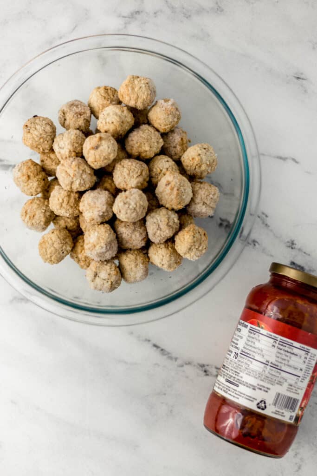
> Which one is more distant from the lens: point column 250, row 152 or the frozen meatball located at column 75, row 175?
point column 250, row 152
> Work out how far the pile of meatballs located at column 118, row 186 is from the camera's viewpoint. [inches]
23.8 in
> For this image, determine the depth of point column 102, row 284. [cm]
61.4 cm
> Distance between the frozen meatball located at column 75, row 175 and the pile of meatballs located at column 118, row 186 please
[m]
0.039 m
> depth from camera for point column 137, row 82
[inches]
23.9 in
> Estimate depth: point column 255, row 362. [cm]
61.1 cm
